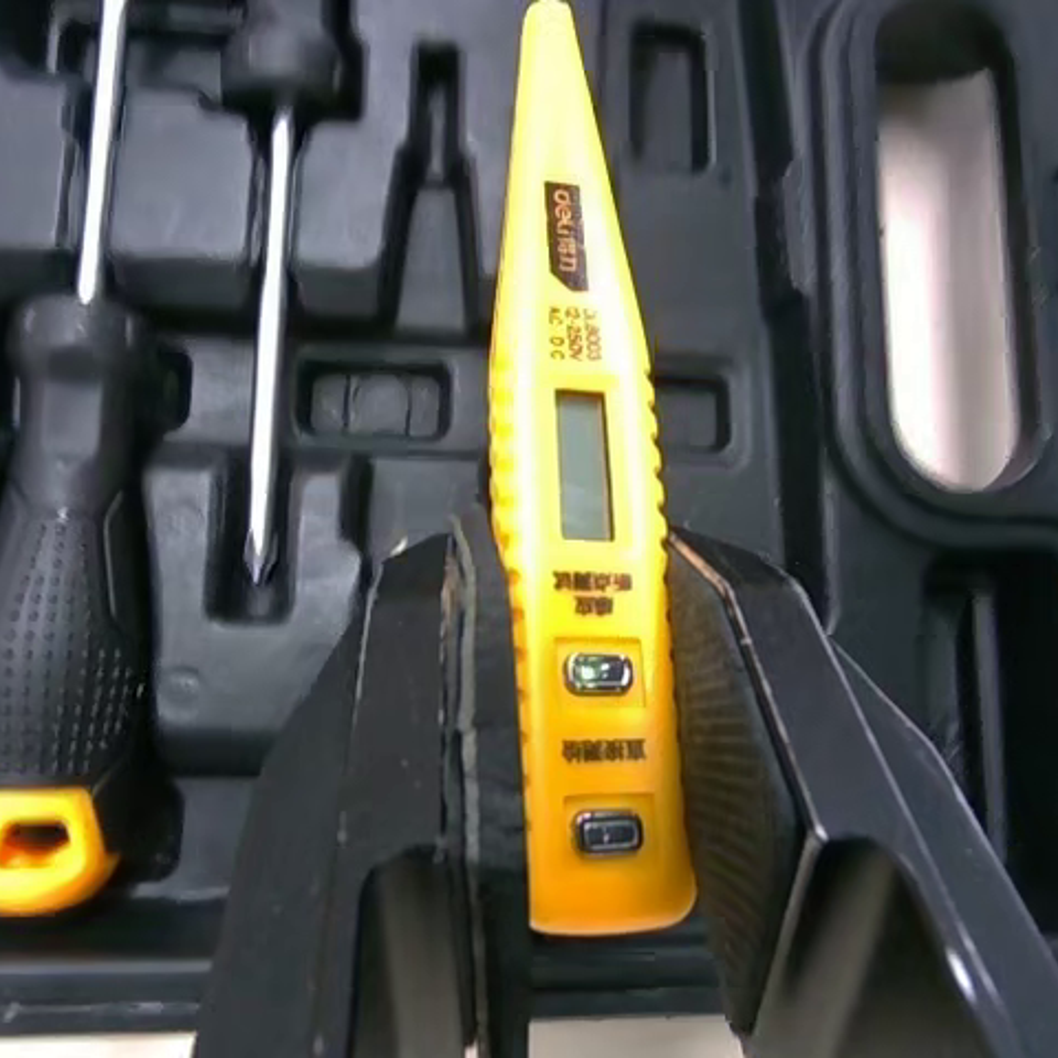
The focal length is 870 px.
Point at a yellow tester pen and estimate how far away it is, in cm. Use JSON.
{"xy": [563, 505], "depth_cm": 9.0}
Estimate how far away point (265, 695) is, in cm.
12.6
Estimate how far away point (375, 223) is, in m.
0.13
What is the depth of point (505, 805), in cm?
6.1
